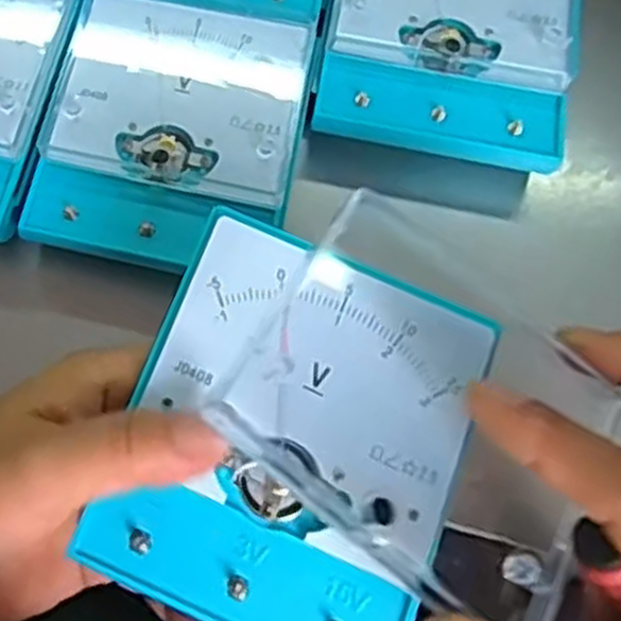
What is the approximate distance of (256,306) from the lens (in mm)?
262

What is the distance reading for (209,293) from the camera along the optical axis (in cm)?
25.9

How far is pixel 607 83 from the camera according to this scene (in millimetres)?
390

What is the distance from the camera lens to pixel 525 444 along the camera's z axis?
8.86 inches

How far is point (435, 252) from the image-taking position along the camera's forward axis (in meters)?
0.344

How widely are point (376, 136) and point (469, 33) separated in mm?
58

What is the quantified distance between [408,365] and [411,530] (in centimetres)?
4.6

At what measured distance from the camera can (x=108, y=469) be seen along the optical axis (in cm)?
23.0

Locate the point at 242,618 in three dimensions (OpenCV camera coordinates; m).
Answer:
(-0.021, 0.085, 0.254)

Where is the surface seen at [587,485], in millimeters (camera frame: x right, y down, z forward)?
(62, 38, 218)

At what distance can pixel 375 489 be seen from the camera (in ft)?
0.861

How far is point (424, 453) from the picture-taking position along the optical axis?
266 millimetres

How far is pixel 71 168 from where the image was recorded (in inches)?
12.21

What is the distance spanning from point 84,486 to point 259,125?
0.511 feet

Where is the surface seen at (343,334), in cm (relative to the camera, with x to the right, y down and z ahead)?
(0.9, 0.6, 26.6)
